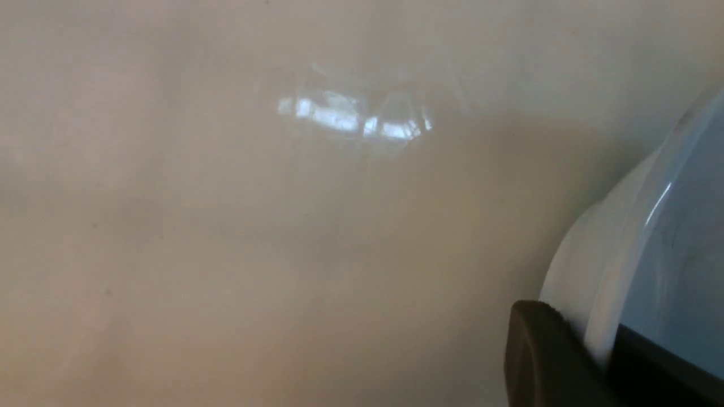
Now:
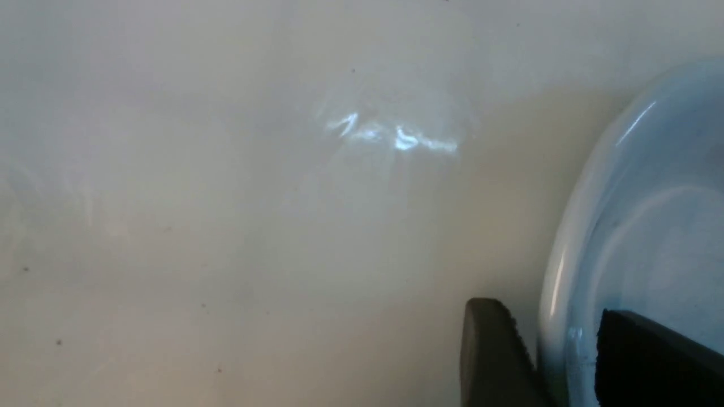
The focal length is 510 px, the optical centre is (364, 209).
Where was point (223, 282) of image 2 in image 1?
[138, 204]
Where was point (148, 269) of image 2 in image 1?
[62, 186]
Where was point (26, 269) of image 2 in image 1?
out of view
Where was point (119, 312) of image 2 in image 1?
[32, 225]
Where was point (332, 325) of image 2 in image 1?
[246, 252]
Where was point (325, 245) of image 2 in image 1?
[241, 175]
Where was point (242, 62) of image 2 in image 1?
out of view
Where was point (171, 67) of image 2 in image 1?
out of view
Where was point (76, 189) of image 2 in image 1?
out of view
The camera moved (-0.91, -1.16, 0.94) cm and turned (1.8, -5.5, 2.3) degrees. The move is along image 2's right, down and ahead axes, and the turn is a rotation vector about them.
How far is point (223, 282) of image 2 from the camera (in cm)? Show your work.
Same point in image 1: (138, 204)
Lens distortion: small
Corrected for the turn = (138, 204) rotated by (-1.8, 5.5, -2.3) degrees = (195, 228)
Shift in y = 228 − 282 = -54 px
Pixels from centre = 228 − 209 = 19 px
Depth = (focal length × move down − pixels from centre × move ahead) ÷ shift = (510 × (-1.16) − 19 × 0.94) ÷ (-54) = (-591.6 − 17.86) ÷ (-54) = -609.46 ÷ (-54) = 11.3 cm
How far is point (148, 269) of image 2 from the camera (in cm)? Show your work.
Same point in image 1: (62, 186)
Lens distortion: small
Corrected for the turn = (62, 186) rotated by (-1.8, 5.5, -2.3) degrees = (125, 213)
Shift in y = 213 − 269 = -56 px
Pixels from centre = 213 − 209 = 4 px
Depth = (focal length × move down − pixels from centre × move ahead) ÷ shift = (510 × (-1.16) − 4 × 0.94) ÷ (-56) = (-591.6 − 3.76) ÷ (-56) = -595.36 ÷ (-56) = 10.6 cm
